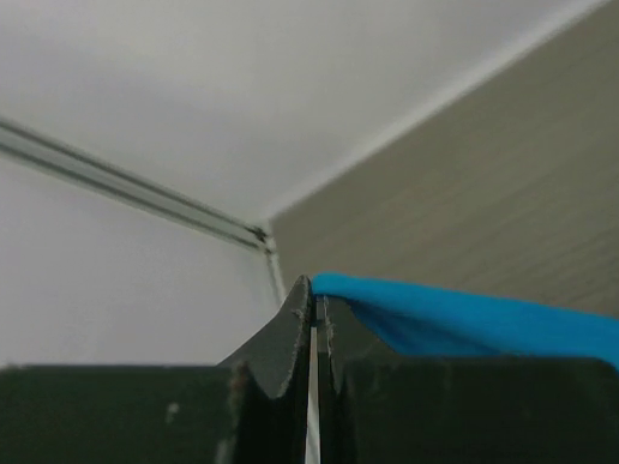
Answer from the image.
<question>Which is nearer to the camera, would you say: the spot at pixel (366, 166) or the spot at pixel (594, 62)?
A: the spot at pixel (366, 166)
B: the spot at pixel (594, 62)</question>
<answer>B</answer>
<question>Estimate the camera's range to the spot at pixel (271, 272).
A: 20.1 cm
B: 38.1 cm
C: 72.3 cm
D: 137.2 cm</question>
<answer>C</answer>
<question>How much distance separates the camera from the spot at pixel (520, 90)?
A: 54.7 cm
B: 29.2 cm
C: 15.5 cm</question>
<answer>A</answer>
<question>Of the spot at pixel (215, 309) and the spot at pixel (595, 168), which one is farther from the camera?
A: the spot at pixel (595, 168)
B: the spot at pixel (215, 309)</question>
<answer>B</answer>
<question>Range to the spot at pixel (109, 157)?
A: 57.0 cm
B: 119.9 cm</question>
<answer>A</answer>
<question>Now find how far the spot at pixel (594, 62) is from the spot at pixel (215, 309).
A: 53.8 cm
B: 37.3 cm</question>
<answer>A</answer>
